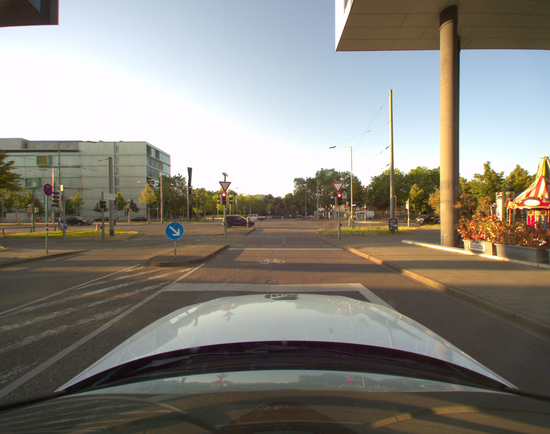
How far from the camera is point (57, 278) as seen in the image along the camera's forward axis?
562cm

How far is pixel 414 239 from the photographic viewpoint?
1270 cm

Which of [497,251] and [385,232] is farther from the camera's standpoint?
[385,232]

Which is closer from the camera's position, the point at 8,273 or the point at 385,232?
the point at 8,273

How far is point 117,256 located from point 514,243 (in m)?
14.3

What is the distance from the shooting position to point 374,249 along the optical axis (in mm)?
8762

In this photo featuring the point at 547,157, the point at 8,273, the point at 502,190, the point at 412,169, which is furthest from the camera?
the point at 412,169

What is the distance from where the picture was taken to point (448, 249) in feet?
27.6

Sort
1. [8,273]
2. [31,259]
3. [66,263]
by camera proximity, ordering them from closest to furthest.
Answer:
[8,273] < [66,263] < [31,259]

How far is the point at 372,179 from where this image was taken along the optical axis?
2826 inches

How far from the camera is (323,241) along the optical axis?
13252 millimetres

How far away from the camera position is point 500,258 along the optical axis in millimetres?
6449

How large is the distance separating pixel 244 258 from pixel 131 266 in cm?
364

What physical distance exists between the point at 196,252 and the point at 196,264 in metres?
1.56

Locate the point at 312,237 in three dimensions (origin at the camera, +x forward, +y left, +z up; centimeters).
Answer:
(1561, -256, -162)

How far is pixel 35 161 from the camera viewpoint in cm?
6738

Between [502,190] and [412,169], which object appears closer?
[502,190]

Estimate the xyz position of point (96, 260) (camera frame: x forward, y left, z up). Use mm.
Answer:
(8055, 7151, -1731)

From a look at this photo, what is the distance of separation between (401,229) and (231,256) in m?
18.4

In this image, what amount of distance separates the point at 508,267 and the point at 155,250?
42.8ft

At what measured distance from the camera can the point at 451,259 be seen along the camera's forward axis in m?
6.54

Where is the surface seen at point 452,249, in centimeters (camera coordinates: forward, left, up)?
(824, -697, -132)

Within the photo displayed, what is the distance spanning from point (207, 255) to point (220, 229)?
16.3 meters
